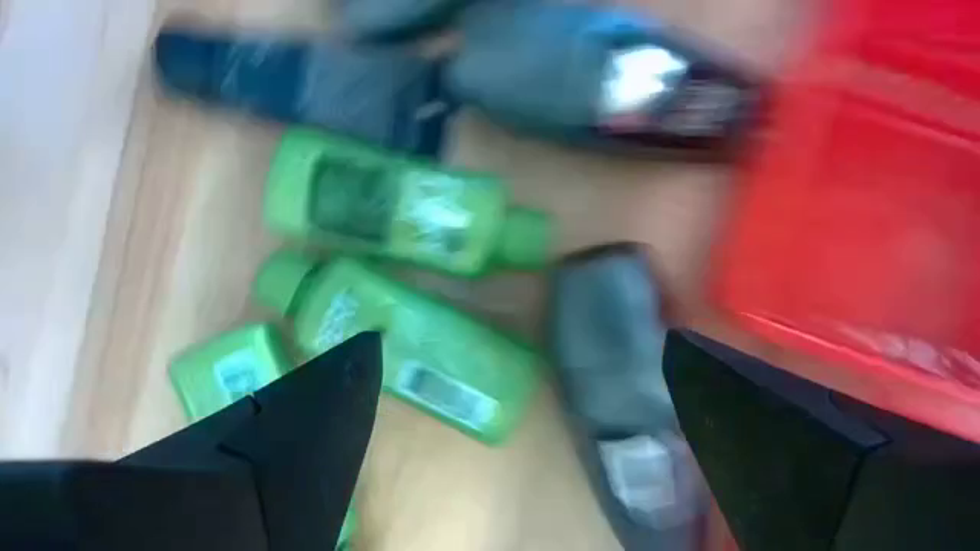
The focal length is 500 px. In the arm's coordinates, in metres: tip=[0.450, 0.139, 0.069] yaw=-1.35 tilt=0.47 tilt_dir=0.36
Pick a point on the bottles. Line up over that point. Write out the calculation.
Bottles: pixel (401, 332)
Spot straight below the gripper: (532, 350)
Gap right in the picture ≈ -0.040 m
Gap up in the picture ≈ 0.006 m
Picture right, in the arm's axes = (cos(yaw), sin(yaw)) = (cos(-1.35), sin(-1.35)) = (0.219, -0.976)
Picture up, in the arm's axes = (-sin(yaw), cos(yaw)) = (0.976, 0.219)
Move = gap right × picture right + gap up × picture up = -0.040 × (0.219, -0.976) + 0.006 × (0.976, 0.219) = (-0.003, 0.040) m
Target = tip + move = (0.450, 0.139) + (-0.003, 0.040) = (0.447, 0.179) m
Distance to move = √((-0.003)² + 0.040²) = 0.040 m
Lined up to begin with (within 0.02 m)? 0.040 ≥ 0.02, so no
